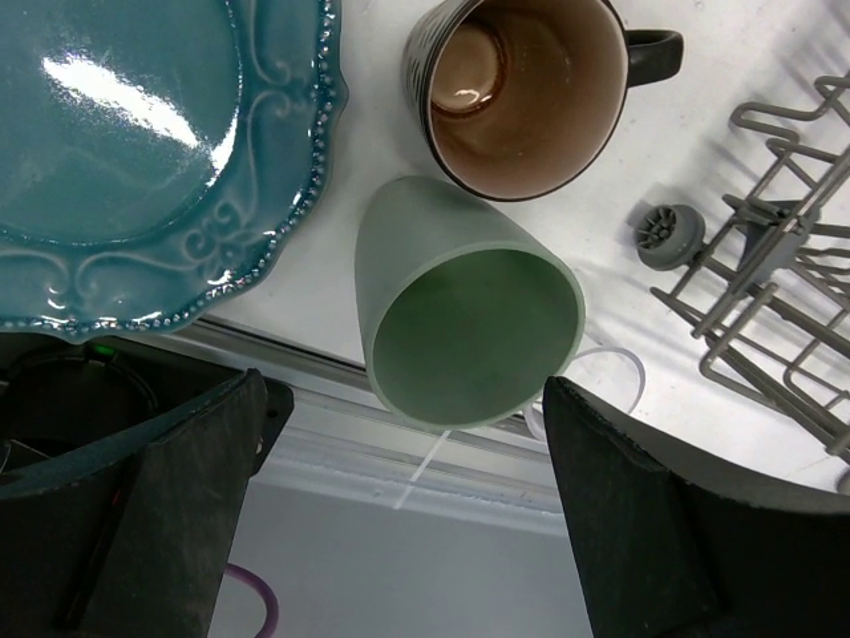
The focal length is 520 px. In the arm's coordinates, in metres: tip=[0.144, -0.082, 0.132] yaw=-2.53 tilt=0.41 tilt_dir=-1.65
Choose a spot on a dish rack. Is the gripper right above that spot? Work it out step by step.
Dish rack: pixel (782, 227)
Spot straight below the gripper: (368, 291)
Gap right in the picture: about 0.171 m
Gap up in the picture: about 0.014 m
Picture right, in the arm's axes = (cos(yaw), sin(yaw)) = (cos(-2.53), sin(-2.53)) = (-0.819, -0.574)
Picture up, in the arm's axes = (-sin(yaw), cos(yaw)) = (0.574, -0.819)
Move = gap right * picture right + gap up * picture up = 0.171 * (-0.819, -0.574) + 0.014 * (0.574, -0.819) = (-0.132, -0.110) m
New position = tip + move = (0.144, -0.082) + (-0.132, -0.110) = (0.012, -0.192) m
Length of the move = sqrt((-0.132)^2 + (-0.110)^2) = 0.172 m
Lined up (within 0.02 m)? 0.172 >= 0.02, so no
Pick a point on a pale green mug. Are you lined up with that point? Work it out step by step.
Pale green mug: pixel (465, 314)
Spot straight below the gripper: (368, 291)
Gap right in the picture: about 0.049 m
Gap up in the picture: about -0.033 m
Picture right, in the arm's axes = (cos(yaw), sin(yaw)) = (cos(-2.53), sin(-2.53)) = (-0.819, -0.574)
Picture up, in the arm's axes = (-sin(yaw), cos(yaw)) = (0.574, -0.819)
Move = gap right * picture right + gap up * picture up = 0.049 * (-0.819, -0.574) + (-0.033) * (0.574, -0.819) = (-0.059, -0.001) m
New position = tip + move = (0.144, -0.082) + (-0.059, -0.001) = (0.085, -0.083) m
Length of the move = sqrt((-0.059)^2 + (-0.001)^2) = 0.059 m
Lined up (within 0.02 m)? 0.059 >= 0.02, so no
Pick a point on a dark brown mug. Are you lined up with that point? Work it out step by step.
Dark brown mug: pixel (525, 93)
Spot straight below the gripper: (368, 291)
Gap right in the picture: about 0.077 m
Gap up in the picture: about 0.059 m
Picture right, in the arm's axes = (cos(yaw), sin(yaw)) = (cos(-2.53), sin(-2.53)) = (-0.819, -0.574)
Picture up, in the arm's axes = (-sin(yaw), cos(yaw)) = (0.574, -0.819)
Move = gap right * picture right + gap up * picture up = 0.077 * (-0.819, -0.574) + 0.059 * (0.574, -0.819) = (-0.029, -0.093) m
New position = tip + move = (0.144, -0.082) + (-0.029, -0.093) = (0.115, -0.175) m
Length of the move = sqrt((-0.029)^2 + (-0.093)^2) = 0.097 m
Lined up (within 0.02 m)? 0.097 >= 0.02, so no
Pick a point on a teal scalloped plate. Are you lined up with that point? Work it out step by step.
Teal scalloped plate: pixel (134, 146)
Spot straight below the gripper: (368, 291)
Gap right in the picture: about -0.079 m
Gap up in the picture: about 0.046 m
Picture right, in the arm's axes = (cos(yaw), sin(yaw)) = (cos(-2.53), sin(-2.53)) = (-0.819, -0.574)
Picture up, in the arm's axes = (-sin(yaw), cos(yaw)) = (0.574, -0.819)
Move = gap right * picture right + gap up * picture up = -0.079 * (-0.819, -0.574) + 0.046 * (0.574, -0.819) = (0.091, 0.008) m
New position = tip + move = (0.144, -0.082) + (0.091, 0.008) = (0.235, -0.074) m
Length of the move = sqrt(0.091^2 + 0.008^2) = 0.091 m
Lined up (within 0.02 m)? 0.091 >= 0.02, so no
